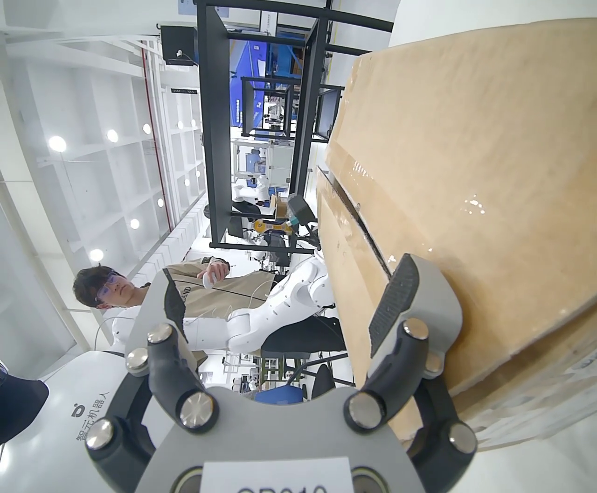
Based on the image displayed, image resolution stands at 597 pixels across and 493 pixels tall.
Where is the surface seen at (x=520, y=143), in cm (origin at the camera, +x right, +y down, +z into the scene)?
(7.1, -3.3, 6.2)

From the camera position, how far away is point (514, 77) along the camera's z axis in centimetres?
7.3

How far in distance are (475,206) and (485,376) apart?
0.058 metres

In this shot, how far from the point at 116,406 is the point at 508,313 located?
12.2 cm

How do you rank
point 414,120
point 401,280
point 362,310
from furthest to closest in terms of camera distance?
point 362,310 → point 414,120 → point 401,280

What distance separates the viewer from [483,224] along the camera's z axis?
0.073m

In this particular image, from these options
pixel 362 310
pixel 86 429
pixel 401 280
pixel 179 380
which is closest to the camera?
pixel 179 380

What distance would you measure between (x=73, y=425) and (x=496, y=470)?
0.557 metres

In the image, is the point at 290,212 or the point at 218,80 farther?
the point at 218,80

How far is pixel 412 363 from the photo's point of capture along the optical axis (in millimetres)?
65

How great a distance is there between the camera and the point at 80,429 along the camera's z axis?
1.037 feet

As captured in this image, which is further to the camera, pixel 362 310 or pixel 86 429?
pixel 86 429

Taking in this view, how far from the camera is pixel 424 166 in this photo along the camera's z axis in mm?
104

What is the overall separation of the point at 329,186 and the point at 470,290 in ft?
0.641

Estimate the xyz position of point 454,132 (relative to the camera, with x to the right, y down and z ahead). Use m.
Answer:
(0.069, -0.049, 0.088)

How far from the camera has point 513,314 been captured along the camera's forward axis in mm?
61

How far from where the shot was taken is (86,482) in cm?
28.6

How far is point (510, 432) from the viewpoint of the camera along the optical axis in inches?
4.88

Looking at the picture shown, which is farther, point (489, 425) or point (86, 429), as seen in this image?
point (86, 429)

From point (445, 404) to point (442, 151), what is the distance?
0.098 meters

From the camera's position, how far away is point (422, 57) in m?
0.125

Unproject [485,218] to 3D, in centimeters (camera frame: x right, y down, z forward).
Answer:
(6.6, -1.1, 7.2)
